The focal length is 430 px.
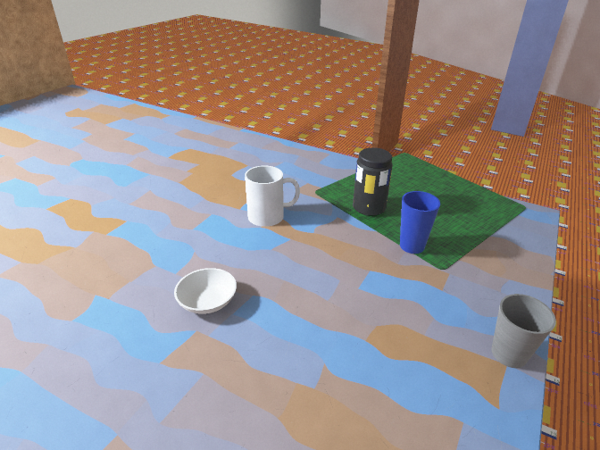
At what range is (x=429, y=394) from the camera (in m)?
0.597

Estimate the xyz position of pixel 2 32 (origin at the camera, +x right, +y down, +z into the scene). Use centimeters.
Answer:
(-90.2, -58.6, 138.9)

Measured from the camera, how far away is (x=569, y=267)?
1.869 m

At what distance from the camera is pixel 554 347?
1.509 m

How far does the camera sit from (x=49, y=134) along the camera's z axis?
1.278 metres

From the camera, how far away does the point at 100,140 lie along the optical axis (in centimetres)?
125.1

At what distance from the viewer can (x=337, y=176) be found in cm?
110.5

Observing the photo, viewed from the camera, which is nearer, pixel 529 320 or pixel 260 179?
pixel 529 320

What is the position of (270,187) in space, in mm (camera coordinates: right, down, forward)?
(-57, -76, 871)

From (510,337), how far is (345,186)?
56.2 cm

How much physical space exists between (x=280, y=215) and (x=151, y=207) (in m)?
0.289

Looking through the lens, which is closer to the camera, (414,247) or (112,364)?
(112,364)

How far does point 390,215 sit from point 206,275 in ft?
1.392

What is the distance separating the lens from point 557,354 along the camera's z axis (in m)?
1.483

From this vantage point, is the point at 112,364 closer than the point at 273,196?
Yes

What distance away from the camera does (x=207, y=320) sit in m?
0.710

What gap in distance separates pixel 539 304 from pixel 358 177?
1.429 ft
